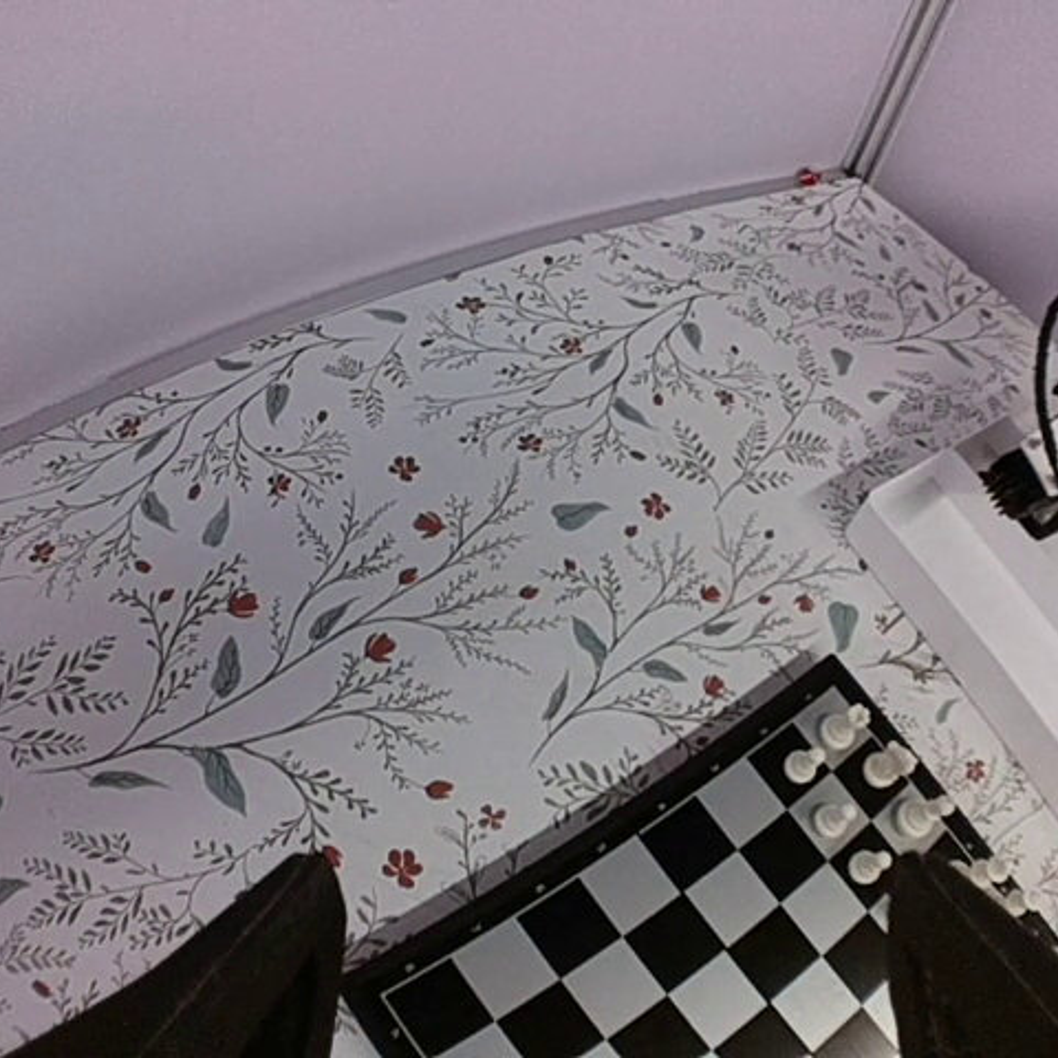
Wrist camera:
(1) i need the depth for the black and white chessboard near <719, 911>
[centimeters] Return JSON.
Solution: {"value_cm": 28.9}
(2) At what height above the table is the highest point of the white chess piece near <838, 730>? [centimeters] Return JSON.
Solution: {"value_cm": 4.1}
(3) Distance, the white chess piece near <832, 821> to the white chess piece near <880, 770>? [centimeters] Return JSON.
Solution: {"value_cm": 3.8}
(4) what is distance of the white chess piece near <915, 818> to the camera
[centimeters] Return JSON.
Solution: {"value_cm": 32.0}
